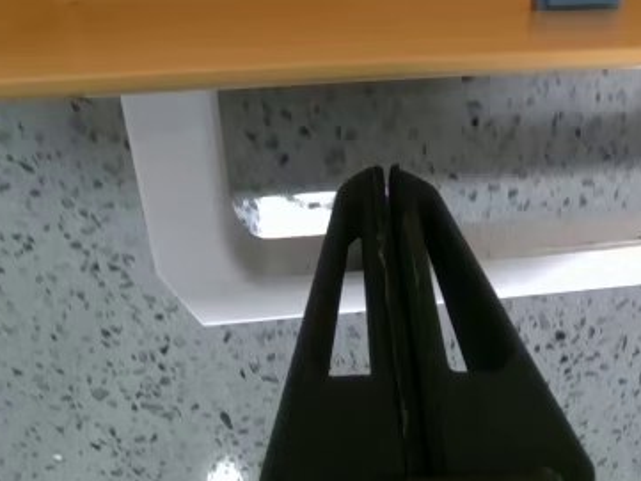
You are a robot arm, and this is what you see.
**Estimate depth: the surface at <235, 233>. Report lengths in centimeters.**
12.3 cm.

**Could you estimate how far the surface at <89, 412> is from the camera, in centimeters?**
17.4 cm.

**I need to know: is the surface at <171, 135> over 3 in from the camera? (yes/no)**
Yes.

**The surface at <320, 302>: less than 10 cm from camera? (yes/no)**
Yes.

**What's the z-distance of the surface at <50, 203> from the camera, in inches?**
5.6 in.

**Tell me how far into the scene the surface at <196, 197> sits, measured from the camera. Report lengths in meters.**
0.122 m.

